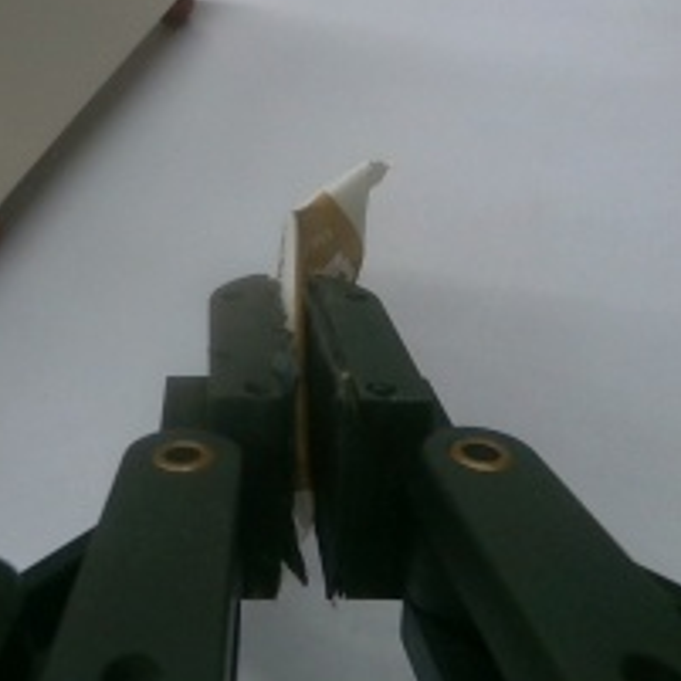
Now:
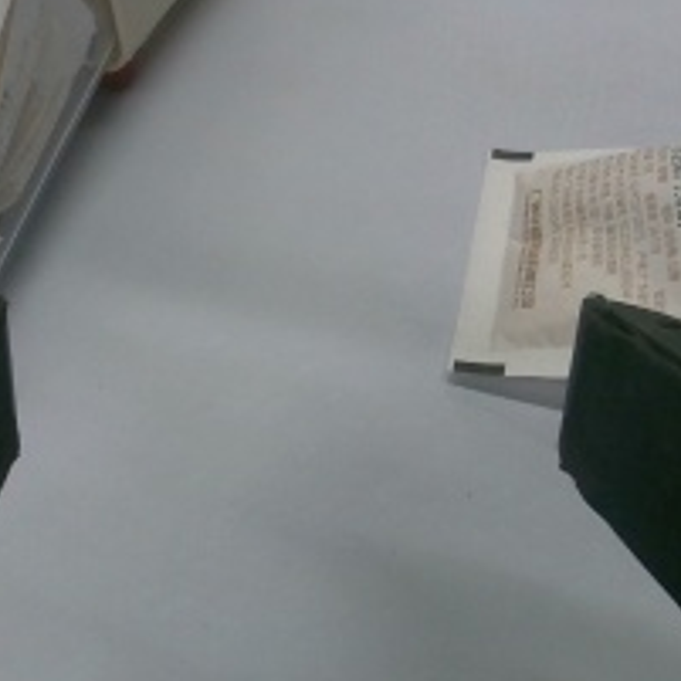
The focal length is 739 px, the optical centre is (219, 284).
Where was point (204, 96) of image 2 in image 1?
[62, 272]
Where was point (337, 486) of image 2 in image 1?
out of view
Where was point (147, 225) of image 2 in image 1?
out of view
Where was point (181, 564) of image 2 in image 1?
out of view
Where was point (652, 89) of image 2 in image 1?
[565, 270]
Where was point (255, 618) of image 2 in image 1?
out of view
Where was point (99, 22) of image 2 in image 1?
out of view
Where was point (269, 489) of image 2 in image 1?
out of view
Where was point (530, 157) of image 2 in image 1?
hidden
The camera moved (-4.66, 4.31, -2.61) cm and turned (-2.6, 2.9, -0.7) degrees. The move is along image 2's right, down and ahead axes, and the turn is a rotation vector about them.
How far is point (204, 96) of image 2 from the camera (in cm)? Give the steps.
Same point in image 1: (62, 272)
Lens distortion: small
Without the rotation = (62, 272) rotated by (2.6, -2.9, 0.7) degrees = (22, 236)
Shift in x = 22 - 204 = -182 px
Pixels from centre = 22 - 219 = -197 px
Depth = (focal length * move right - pixels from centre * move ahead) / shift = (739 * (-4.66) - (-197) * (-2.61)) / (-182) = (-3443.74 - 514.17) / (-182) = -3957.91 / (-182) = 21.7 cm
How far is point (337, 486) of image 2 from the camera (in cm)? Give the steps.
Same point in image 1: out of view, so can't triangulate
Depth by eye ~ 14.2 cm
